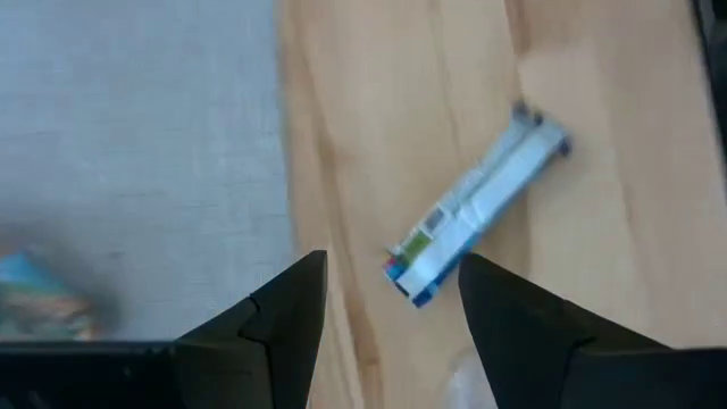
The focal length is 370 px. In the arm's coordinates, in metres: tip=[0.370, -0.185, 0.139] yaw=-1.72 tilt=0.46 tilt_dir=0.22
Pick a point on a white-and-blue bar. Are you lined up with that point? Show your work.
White-and-blue bar: at (477, 205)
Where the gripper would land: (418, 251)
Gap right in the picture ~ 0.037 m
Gap up in the picture ~ 0.029 m
Picture right, in the arm's axes = (cos(yaw), sin(yaw)) = (cos(-1.72), sin(-1.72)) = (-0.149, -0.989)
Picture up, in the arm's axes = (-sin(yaw), cos(yaw)) = (0.989, -0.149)
Move = gap right * picture right + gap up * picture up = 0.037 * (-0.149, -0.989) + 0.029 * (0.989, -0.149) = (0.023, -0.041) m
Target = tip + move = (0.370, -0.185) + (0.023, -0.041) = (0.393, -0.226) m
Length of the move = sqrt(0.023**2 + (-0.041)**2) = 0.047 m
Lined up (within 0.02 m)? 0.047 >= 0.02, so no
